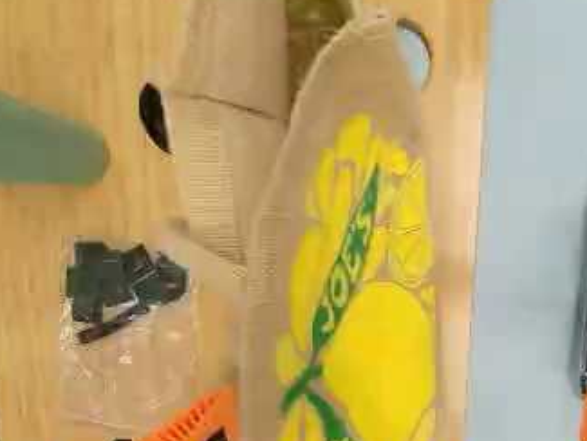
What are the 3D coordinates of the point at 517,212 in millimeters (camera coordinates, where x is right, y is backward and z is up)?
(577, -1060, 34)

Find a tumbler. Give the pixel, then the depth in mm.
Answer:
[31, 138], 464 mm

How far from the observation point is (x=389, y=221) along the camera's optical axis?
14.24 inches

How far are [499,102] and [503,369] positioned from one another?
0.709m

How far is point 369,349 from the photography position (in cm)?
34.6

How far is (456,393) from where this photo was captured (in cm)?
45.2

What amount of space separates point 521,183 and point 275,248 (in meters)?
1.039

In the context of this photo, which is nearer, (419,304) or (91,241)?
(419,304)

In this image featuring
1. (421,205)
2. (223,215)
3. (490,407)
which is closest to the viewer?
(223,215)

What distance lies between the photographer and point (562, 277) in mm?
1020

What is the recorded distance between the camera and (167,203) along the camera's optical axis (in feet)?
1.815

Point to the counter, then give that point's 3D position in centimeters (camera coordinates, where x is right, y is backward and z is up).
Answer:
(60, 22), at (-23.7, -58.4, 20.3)

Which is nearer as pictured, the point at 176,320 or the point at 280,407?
the point at 280,407

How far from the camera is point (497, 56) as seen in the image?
1.085 meters

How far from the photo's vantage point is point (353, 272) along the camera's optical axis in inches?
12.92

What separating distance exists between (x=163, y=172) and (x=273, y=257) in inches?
14.62

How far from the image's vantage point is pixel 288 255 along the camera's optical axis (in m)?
0.224

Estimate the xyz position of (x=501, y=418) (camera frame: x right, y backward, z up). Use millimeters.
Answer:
(569, -1053, -548)

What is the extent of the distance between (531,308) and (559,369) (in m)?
0.195
